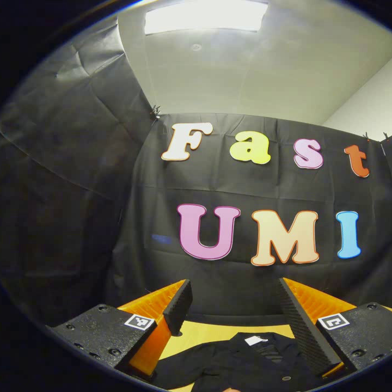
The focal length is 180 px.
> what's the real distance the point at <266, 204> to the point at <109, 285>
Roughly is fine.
About 0.95 metres.
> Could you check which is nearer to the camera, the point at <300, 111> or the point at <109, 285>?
The point at <109, 285>.
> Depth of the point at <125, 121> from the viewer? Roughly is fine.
About 0.80 metres.
